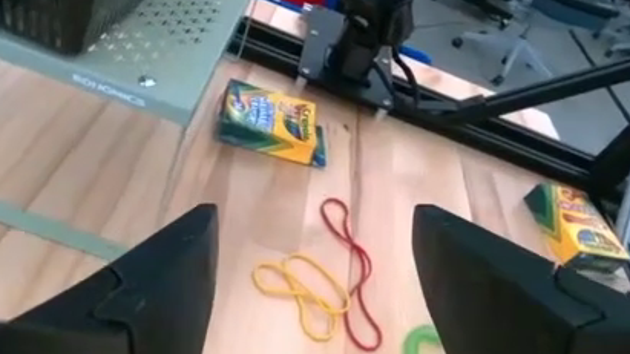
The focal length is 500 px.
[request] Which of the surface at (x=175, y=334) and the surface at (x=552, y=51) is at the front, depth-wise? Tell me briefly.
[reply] The surface at (x=175, y=334) is nearer the lens.
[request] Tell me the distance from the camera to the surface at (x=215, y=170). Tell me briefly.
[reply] I'd say 18 inches.
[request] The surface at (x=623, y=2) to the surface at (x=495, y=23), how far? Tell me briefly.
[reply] I get 30 inches.
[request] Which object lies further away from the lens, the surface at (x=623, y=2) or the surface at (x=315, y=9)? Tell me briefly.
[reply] The farther one is the surface at (x=623, y=2).
